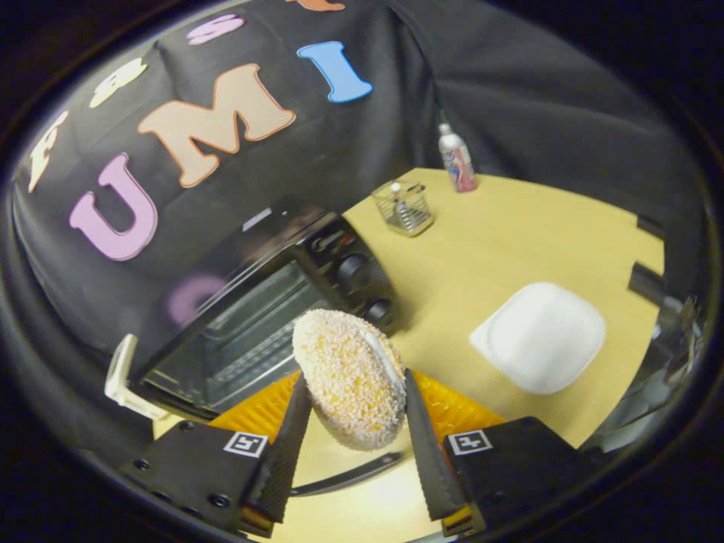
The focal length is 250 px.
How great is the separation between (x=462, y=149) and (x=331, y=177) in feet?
1.27

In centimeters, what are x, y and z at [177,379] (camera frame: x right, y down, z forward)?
(-23.8, 15.6, 22.1)

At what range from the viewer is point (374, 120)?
63.6cm

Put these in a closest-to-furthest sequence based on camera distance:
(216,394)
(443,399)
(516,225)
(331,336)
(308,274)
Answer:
(443,399) < (331,336) < (308,274) < (216,394) < (516,225)

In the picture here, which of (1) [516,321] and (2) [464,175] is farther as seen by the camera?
(2) [464,175]

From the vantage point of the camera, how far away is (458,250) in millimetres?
385

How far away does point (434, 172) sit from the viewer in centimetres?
68.3

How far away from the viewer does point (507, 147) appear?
26.62 inches

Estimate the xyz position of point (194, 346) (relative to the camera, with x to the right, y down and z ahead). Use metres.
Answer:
(-0.273, 0.136, 0.316)

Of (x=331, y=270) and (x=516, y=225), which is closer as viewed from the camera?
(x=331, y=270)

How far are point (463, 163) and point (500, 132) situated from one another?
1.530 ft

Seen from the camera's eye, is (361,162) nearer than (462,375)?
No

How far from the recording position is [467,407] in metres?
0.09

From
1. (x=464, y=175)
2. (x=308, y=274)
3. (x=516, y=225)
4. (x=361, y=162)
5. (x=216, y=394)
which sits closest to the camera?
(x=308, y=274)

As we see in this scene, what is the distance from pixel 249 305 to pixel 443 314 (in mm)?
320

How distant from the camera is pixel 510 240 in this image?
35.0 centimetres

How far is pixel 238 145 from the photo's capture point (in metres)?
0.51

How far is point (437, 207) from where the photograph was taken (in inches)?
20.23

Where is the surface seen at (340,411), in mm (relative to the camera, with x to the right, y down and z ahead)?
(-10, 77, 100)

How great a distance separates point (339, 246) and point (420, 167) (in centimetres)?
74.0

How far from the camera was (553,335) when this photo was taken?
0.20m

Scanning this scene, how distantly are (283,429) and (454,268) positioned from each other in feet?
1.12

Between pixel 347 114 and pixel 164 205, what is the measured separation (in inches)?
23.47
